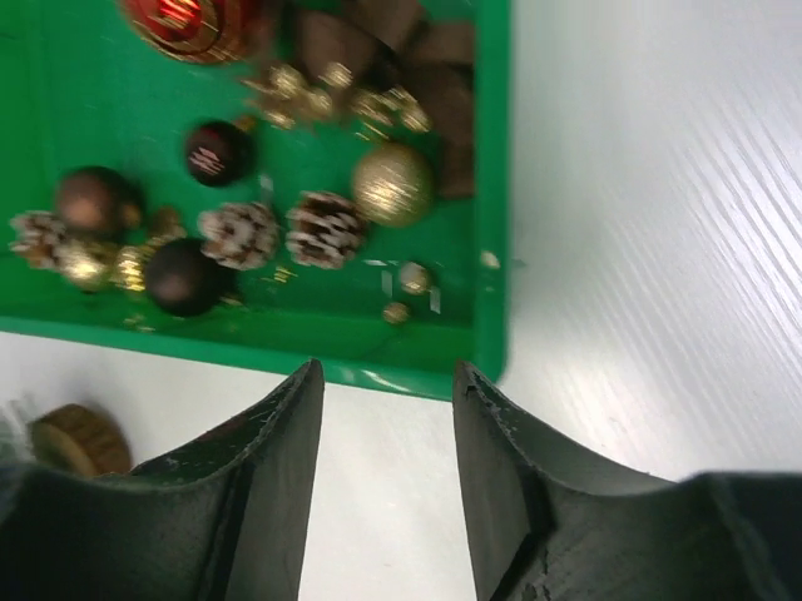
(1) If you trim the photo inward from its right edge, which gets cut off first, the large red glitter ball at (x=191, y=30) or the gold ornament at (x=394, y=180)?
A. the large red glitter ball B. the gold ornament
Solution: B
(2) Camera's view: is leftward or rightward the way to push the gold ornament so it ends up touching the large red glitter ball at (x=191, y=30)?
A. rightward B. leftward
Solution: B
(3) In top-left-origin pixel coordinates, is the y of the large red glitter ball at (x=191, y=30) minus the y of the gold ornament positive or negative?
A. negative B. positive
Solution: A
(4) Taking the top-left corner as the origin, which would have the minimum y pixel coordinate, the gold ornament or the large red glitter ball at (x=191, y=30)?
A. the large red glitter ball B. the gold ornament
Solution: A
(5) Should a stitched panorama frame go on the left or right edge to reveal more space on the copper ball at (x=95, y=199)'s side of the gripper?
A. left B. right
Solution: A
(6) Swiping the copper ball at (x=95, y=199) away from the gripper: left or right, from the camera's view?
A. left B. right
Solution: A
